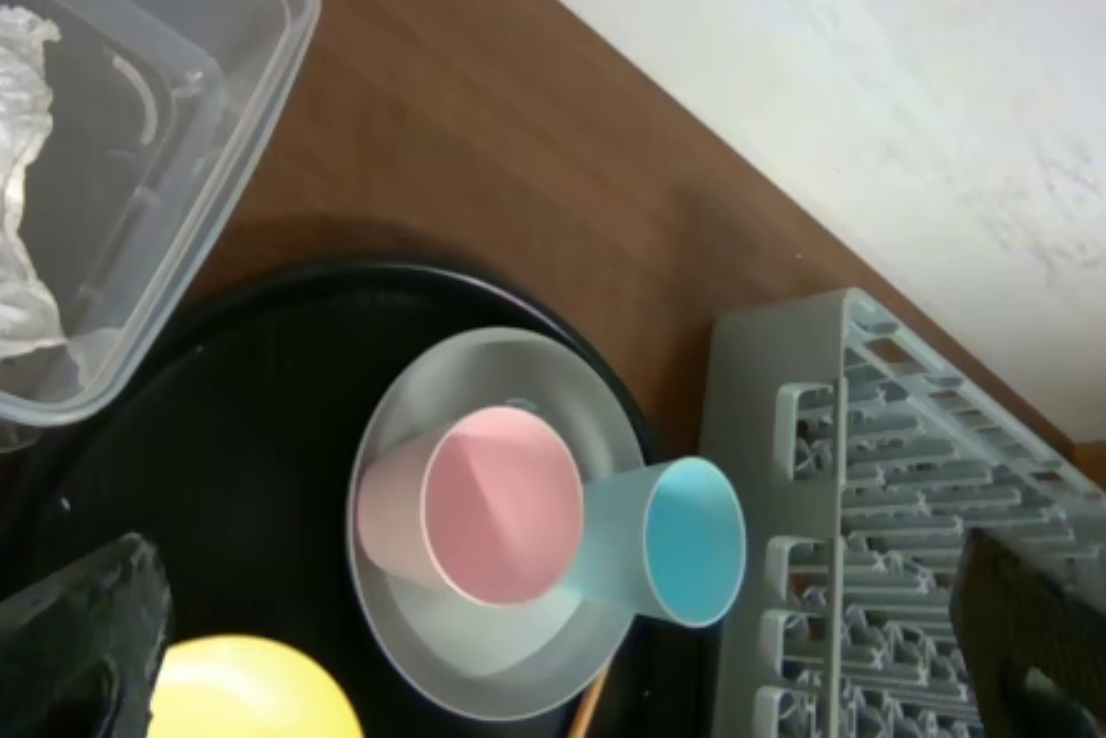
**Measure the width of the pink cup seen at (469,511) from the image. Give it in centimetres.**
7.0cm

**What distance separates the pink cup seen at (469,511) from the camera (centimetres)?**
33.2cm

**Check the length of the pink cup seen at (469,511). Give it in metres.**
0.099m

